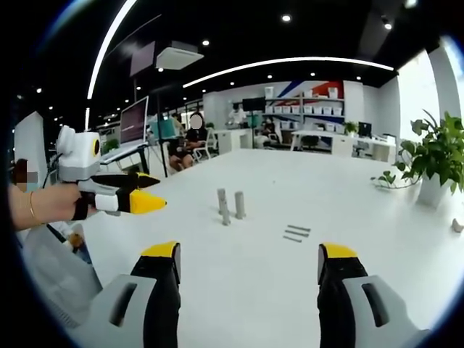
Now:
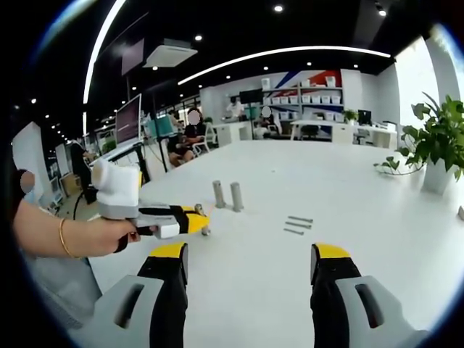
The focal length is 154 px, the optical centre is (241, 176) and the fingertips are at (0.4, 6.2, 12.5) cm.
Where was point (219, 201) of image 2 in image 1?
[222, 209]
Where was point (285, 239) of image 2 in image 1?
[284, 246]
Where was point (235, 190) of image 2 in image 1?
[239, 199]
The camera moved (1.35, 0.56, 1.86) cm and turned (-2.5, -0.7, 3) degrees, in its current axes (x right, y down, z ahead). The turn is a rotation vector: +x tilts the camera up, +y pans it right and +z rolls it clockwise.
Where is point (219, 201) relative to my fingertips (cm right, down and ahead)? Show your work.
Match in image 1: (222, 209)
Lens distortion: small
Without the rotation = (222, 209) rotated by (2.5, 0.7, -3) degrees = (226, 203)
Parallax in x = 226 - 219 = 7 px, too small to triangulate
Estimated depth ≈ 35.7 cm
Right of the camera = (x - centre x) · depth / focal length = (219 - 241) · 35.7 / 154 = -5.1 cm
Down from the camera = (y - centre y) · depth / focal length = (201 - 176) · 35.7 / 154 = 5.8 cm
From the fingertips = (right, down, depth) - fingertips = (-5.1, 5.8, 35.7) - (0.4, 6.2, 12.5) = (-5.5, -0.4, 23.2) cm
Between the fingers? no
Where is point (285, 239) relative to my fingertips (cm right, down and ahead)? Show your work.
Match in image 1: (284, 246)
Lens distortion: small
Without the rotation = (284, 246) rotated by (2.5, 0.7, -3) degrees = (289, 236)
Parallax in x = 289 - 285 = 4 px, too small to triangulate
Estimated depth ≈ 24.5 cm
Right of the camera ≈ 7.6 cm
Down from the camera ≈ 10.9 cm
From the fingertips = (right, down, depth) - fingertips = (7.6, 10.9, 24.5) - (0.4, 6.2, 12.5) = (7.2, 4.7, 12.0) cm
Between the fingers? no
